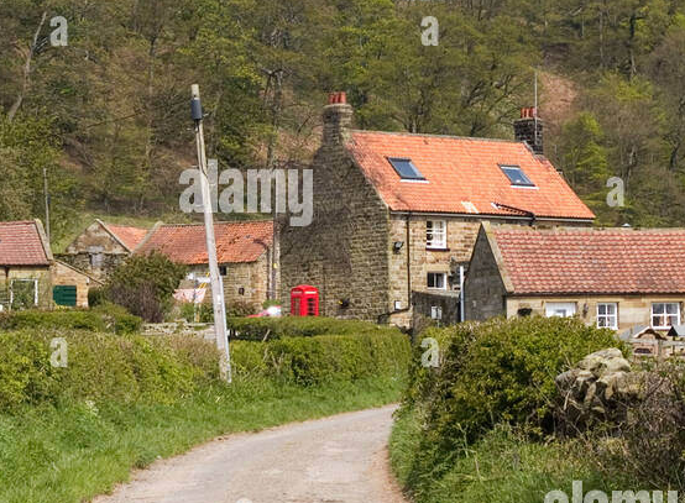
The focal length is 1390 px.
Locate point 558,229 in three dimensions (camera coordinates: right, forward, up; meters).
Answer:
(7.83, 51.42, 0.81)

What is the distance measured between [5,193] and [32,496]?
2249 inches

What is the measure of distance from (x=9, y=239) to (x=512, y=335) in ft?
162

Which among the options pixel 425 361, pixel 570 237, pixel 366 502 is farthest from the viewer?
pixel 570 237

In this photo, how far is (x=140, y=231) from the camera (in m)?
76.9

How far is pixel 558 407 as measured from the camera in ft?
52.8

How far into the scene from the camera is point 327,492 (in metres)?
18.5

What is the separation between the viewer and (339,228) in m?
58.1

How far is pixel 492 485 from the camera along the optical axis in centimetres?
1482

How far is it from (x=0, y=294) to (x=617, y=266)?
88.9 feet

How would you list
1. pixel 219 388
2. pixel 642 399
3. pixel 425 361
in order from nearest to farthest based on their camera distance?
pixel 642 399
pixel 425 361
pixel 219 388

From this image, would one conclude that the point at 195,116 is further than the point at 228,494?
Yes

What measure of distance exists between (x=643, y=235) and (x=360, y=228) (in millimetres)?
12683

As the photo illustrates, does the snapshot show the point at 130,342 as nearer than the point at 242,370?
Yes

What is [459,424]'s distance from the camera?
17960 mm

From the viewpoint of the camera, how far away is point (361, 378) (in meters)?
39.6

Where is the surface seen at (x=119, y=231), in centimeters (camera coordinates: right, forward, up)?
(-1215, 7521, 107)

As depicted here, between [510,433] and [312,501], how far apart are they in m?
2.72

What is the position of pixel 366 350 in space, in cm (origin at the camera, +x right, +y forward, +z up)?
(69, 4093, -290)

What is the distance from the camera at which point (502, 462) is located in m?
15.6

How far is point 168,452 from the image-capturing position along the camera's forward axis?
76.7 ft

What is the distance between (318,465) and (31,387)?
187 inches

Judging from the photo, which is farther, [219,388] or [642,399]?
[219,388]
